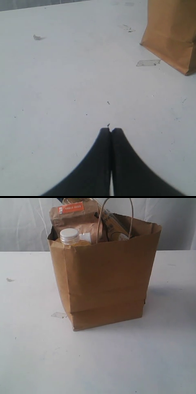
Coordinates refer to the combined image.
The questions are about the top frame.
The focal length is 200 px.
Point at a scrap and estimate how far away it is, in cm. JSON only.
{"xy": [148, 63], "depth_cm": 40.0}
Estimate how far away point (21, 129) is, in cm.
27.9
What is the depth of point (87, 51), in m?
0.440
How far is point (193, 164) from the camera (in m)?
0.237
